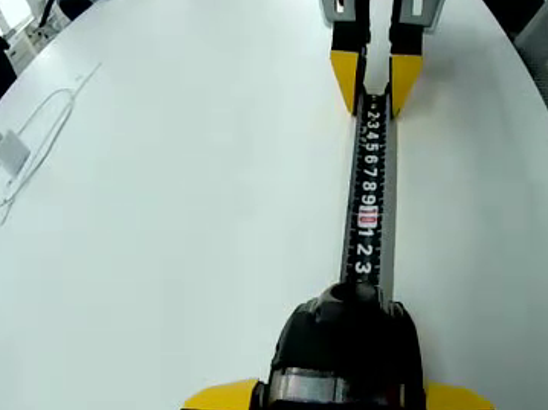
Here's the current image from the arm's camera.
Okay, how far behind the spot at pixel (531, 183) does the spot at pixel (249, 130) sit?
3.3 inches
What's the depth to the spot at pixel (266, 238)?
7.8 inches
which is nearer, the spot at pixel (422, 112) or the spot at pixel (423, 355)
The spot at pixel (423, 355)
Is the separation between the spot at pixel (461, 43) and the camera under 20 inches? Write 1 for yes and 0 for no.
1
